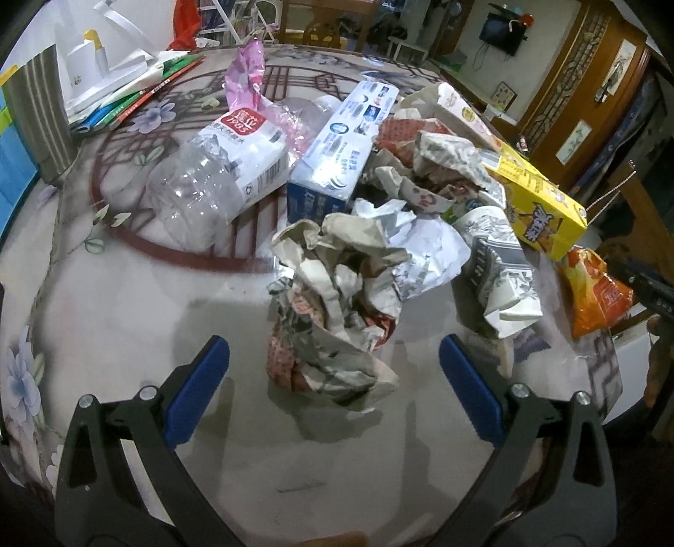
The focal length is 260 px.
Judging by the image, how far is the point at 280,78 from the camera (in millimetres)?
334

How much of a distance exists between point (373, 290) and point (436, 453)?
0.115 m

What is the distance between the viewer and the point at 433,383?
0.143 m

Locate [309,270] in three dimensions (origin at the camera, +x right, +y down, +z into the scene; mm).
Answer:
(-10, 3, 95)

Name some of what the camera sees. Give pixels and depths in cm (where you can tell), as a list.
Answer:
- crumpled paper wad [333, 320]: 9.4 cm
- yellow box [539, 202]: 17.0 cm
- blue-and-white carton [341, 147]: 15.5 cm
- squashed clear bottle [215, 173]
- table [127, 312]: 12.6 cm

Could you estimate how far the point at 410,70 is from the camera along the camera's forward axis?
535 millimetres

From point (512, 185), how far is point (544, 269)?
12.0 cm

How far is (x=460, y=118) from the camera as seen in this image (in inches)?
7.03

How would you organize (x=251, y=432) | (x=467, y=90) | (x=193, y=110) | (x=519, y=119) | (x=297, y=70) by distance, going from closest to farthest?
1. (x=251, y=432)
2. (x=193, y=110)
3. (x=297, y=70)
4. (x=519, y=119)
5. (x=467, y=90)

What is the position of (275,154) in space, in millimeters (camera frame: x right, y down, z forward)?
(-37, -68, 149)

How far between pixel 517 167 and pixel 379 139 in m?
0.144

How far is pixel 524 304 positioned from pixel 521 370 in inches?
2.34

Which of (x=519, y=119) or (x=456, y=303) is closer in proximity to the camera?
(x=456, y=303)

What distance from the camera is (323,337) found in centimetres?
9.0

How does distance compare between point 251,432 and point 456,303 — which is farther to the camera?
point 456,303

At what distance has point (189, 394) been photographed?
0.068m

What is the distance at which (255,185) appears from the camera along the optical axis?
14.4 centimetres

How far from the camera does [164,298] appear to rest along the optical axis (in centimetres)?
13.7
